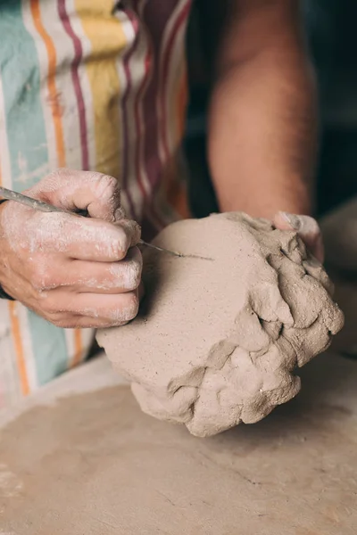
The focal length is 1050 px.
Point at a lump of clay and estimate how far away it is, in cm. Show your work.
Location: (224, 324)
Opposite edges: (142, 407), (301, 242)
Apparent span = √((301 − 142)² + (407 − 242)²) = 229 px
Actual span ≈ 14.5 cm
Distance from the camera = focal length × actual span ÷ apparent span = 1050 × 14.5 ÷ 229 = 66.5 cm
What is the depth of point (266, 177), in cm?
88.7
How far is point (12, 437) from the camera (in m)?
0.746
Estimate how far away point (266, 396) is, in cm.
65.3
